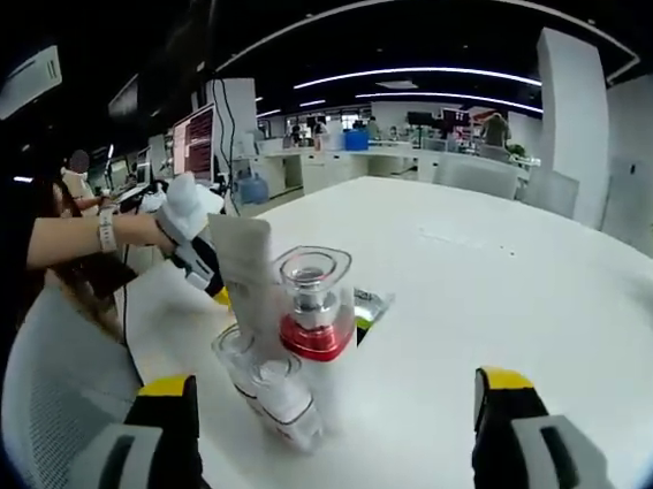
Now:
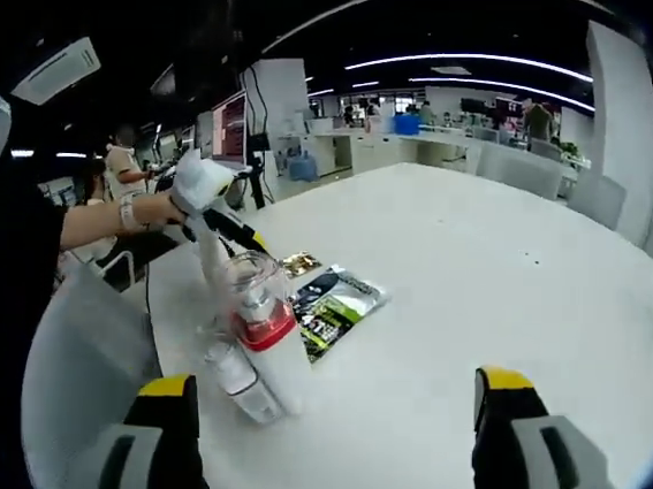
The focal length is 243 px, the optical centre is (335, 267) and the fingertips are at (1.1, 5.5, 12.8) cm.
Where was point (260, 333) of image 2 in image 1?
[326, 340]
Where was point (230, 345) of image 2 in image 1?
[284, 362]
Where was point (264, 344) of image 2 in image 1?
[330, 353]
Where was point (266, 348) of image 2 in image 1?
[332, 357]
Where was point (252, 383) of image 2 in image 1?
[309, 403]
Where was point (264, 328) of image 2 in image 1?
[329, 334]
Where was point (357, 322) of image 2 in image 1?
[369, 329]
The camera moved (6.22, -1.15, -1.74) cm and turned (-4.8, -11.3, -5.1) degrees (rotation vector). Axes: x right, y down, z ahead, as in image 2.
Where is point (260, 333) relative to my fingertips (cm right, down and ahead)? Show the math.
Same point in image 1: (326, 340)
Lens distortion: small
Without the rotation = (326, 340) rotated by (4.8, 11.3, 5.1) degrees = (368, 320)
Shift in x = 368 - 260 = 108 px
Pixels from centre = 368 - 335 = 33 px
Depth = (focal length * move right - pixels from centre * move ahead) / shift = (243 * 6.22 - 33 * (-1.74)) / 108 = (1511.46 - (-57.42)) / 108 = 1568.88 / 108 = 14.5 cm
Right of the camera ~ -4.8 cm
Down from the camera ~ 4.2 cm
Offset = (right, down, depth) - fingertips = (-4.8, 4.2, 14.5) - (1.1, 5.5, 12.8) = (-5.9, -1.3, 1.7) cm
Is that point where the fingertips would close? no
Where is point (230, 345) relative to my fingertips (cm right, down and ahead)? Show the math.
Same point in image 1: (284, 362)
Lens distortion: too large to triangulate
Depth ~ 14.2 cm
Right of the camera ~ -6.8 cm
Down from the camera ~ 5.1 cm
Offset = (right, down, depth) - fingertips = (-6.8, 5.1, 14.2) - (1.1, 5.5, 12.8) = (-7.9, -0.4, 1.4) cm
Is that point where the fingertips would close? no
